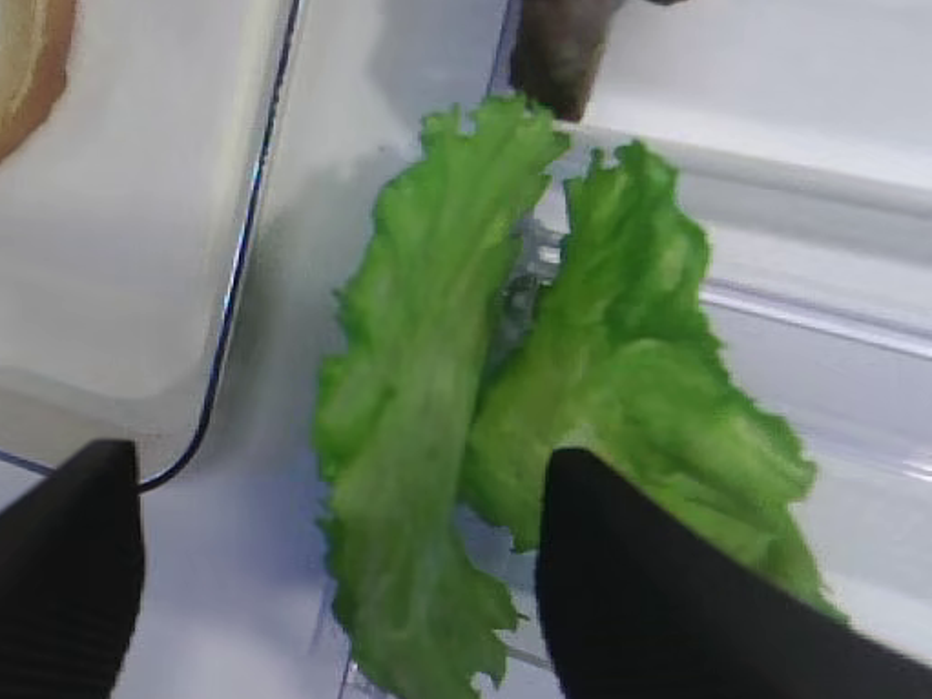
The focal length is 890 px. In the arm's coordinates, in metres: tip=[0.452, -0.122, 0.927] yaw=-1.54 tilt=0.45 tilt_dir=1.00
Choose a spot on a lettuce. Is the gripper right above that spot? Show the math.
Lettuce: at (531, 391)
Where the gripper would land: (366, 477)
Gap right in the image: about 0.013 m
Gap up in the image: about 0.002 m
Image right, in the arm's axes = (cos(yaw), sin(yaw)) = (cos(-1.54), sin(-1.54)) = (0.031, -1.000)
Image up, in the arm's axes = (-sin(yaw), cos(yaw)) = (1.000, 0.031)
Move = gap right * image right + gap up * image up = 0.013 * (0.031, -1.000) + 0.002 * (1.000, 0.031) = (0.002, -0.013) m
Goal = tip + move = (0.452, -0.122) + (0.002, -0.013) = (0.454, -0.135) m
Distance to move = sqrt(0.002^2 + (-0.013)^2) = 0.013 m
Lined up (within 0.02 m)? 0.013 < 0.02, so yes
